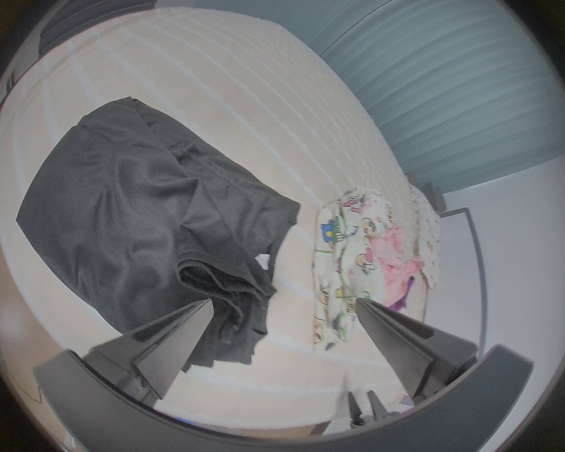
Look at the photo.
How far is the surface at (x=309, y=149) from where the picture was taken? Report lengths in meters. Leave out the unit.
0.302
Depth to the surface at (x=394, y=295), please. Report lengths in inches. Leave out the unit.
12.5
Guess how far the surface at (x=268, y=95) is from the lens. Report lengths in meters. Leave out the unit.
0.268
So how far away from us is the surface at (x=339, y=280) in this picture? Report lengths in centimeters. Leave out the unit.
22.6
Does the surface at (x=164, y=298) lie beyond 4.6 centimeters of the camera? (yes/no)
yes
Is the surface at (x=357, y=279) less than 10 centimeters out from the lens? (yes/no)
no
